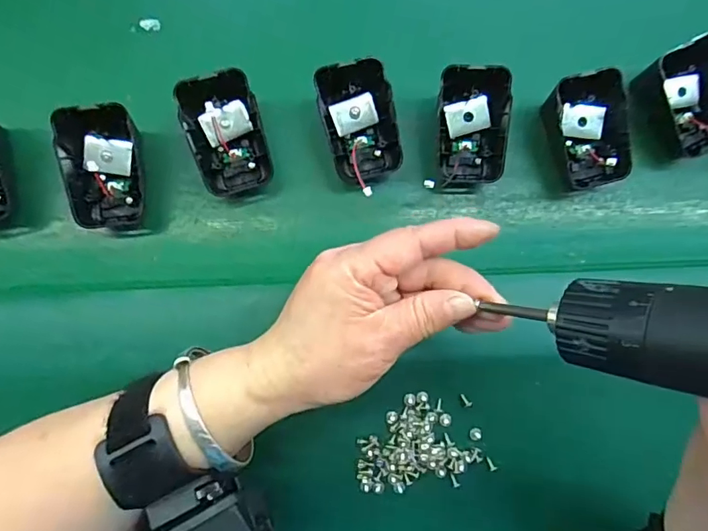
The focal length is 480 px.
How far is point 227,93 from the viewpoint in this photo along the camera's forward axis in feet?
0.944

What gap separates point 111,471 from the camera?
21.8 cm

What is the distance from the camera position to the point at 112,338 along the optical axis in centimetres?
30.0

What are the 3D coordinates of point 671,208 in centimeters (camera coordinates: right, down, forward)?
(21.5, -3.9, 32.3)

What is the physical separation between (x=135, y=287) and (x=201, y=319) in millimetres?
46

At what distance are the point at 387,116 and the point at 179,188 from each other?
143mm

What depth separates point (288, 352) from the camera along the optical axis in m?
0.216

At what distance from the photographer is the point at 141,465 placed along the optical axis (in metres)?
0.220

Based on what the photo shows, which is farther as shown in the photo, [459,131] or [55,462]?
[459,131]

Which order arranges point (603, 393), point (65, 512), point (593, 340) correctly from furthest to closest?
point (603, 393) > point (65, 512) > point (593, 340)

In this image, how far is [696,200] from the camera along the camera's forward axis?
32.7 centimetres

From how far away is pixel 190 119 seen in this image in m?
0.291

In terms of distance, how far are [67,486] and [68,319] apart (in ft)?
0.311

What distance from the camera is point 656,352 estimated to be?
152mm

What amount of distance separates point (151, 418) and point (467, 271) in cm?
16.1

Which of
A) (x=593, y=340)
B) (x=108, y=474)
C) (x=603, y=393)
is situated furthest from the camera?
(x=603, y=393)

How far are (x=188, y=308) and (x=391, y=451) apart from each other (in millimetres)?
154

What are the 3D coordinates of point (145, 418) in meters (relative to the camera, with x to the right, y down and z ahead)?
(-0.096, 0.070, 0.223)

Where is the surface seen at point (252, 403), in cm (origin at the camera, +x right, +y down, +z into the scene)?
(-4.6, 6.3, 22.1)

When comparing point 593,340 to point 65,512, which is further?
point 65,512

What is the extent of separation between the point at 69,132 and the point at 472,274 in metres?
0.243

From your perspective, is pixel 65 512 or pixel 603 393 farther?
pixel 603 393

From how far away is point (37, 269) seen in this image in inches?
11.58
